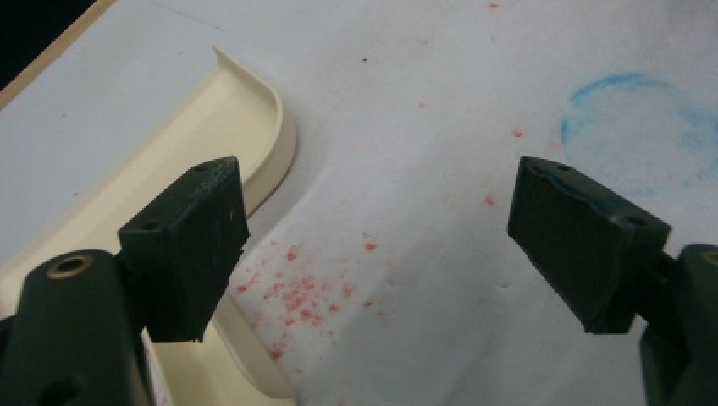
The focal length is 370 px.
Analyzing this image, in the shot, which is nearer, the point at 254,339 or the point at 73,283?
the point at 73,283

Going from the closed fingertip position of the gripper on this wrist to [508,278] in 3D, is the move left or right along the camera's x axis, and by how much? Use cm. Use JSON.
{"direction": "right", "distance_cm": 4.3}

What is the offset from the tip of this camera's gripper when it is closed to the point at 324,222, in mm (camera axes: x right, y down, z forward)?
(-19, 12, 41)

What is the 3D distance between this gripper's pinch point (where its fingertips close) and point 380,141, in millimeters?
54

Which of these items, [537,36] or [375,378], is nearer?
[375,378]

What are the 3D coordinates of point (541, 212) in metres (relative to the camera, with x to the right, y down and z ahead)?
(0.044, 0.002, 0.088)

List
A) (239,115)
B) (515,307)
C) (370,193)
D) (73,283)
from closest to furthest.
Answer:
(73,283), (515,307), (370,193), (239,115)

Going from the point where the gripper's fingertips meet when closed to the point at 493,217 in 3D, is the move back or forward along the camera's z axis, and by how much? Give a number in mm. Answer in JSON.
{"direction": "forward", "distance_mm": 19}

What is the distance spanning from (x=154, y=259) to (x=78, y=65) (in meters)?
0.309

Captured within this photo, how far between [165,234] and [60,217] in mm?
195

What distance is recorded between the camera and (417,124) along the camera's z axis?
0.505ft

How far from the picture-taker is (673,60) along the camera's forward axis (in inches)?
5.08

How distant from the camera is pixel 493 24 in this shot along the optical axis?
0.536 ft

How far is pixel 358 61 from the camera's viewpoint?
0.598 feet

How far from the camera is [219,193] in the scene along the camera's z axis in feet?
0.297

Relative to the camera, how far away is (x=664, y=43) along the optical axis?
0.133 m

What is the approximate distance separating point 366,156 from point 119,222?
0.133 metres

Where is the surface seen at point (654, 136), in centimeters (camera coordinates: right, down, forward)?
(9.7, -2.2, 12.0)

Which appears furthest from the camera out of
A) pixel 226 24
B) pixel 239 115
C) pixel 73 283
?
pixel 226 24

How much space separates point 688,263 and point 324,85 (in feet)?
0.515

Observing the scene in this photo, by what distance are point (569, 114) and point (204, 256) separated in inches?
5.14

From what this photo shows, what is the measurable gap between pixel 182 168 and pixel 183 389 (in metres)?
0.107

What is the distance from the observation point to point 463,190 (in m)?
0.135

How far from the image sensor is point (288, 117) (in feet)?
0.532

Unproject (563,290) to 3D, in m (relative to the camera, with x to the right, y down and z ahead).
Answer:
(0.046, 0.020, 0.083)

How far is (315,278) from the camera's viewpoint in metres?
0.139

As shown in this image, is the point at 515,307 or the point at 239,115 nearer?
the point at 515,307
